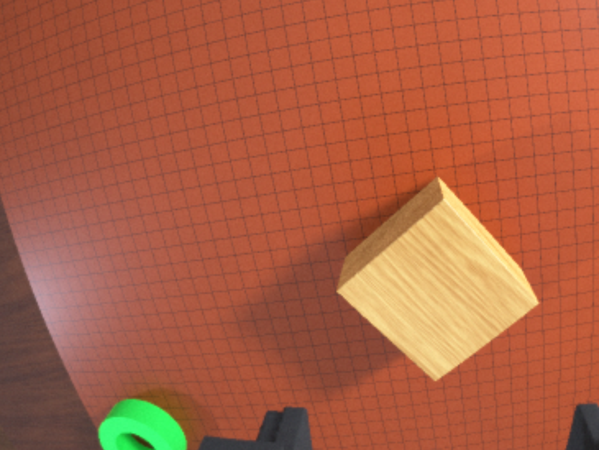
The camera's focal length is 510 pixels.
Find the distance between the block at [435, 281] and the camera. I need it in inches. It's 8.1 inches away.
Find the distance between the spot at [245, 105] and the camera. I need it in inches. It's 9.3 inches away.
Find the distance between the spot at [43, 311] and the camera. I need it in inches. It's 12.0 inches away.
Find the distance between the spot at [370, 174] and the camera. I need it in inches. It's 9.3 inches away.
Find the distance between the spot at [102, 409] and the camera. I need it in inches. It's 12.7 inches away.
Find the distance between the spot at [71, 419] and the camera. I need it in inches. It's 13.2 inches away.
